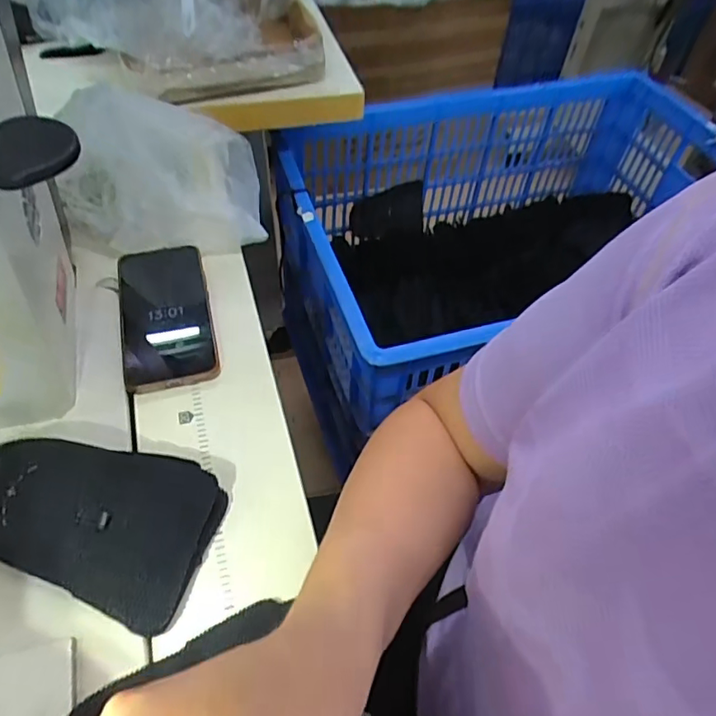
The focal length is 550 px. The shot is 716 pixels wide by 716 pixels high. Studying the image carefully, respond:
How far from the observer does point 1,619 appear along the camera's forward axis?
0.322 meters

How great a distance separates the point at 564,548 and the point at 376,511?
0.093m

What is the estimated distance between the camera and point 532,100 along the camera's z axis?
880 mm

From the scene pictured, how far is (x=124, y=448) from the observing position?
40.7cm

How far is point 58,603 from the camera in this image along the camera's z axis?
330 millimetres

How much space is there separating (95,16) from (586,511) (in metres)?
0.733

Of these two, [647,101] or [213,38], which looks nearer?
[213,38]

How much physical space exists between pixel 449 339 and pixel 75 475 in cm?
35.2

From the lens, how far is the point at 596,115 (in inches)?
37.91

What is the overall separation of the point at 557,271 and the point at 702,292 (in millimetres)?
862

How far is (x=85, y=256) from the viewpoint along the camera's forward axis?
52.6 cm

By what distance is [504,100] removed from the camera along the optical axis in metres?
0.857

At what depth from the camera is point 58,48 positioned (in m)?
0.654

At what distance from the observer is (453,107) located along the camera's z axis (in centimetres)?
85.0

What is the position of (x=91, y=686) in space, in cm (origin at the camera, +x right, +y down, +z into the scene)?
(-15.1, 18.6, 30.8)

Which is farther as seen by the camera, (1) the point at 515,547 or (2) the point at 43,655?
(2) the point at 43,655

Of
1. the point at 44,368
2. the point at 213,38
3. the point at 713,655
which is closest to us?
the point at 713,655

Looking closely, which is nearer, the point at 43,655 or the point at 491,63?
the point at 43,655

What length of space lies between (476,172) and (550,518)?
84.1cm

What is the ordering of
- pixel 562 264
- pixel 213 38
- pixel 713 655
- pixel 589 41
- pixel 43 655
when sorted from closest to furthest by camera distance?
pixel 713 655 → pixel 43 655 → pixel 213 38 → pixel 562 264 → pixel 589 41

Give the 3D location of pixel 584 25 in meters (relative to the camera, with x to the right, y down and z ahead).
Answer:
(0.635, -0.932, 1.552)

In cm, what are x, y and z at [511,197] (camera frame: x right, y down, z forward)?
(28.8, -30.2, 103.7)

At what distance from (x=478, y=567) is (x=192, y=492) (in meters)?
0.201
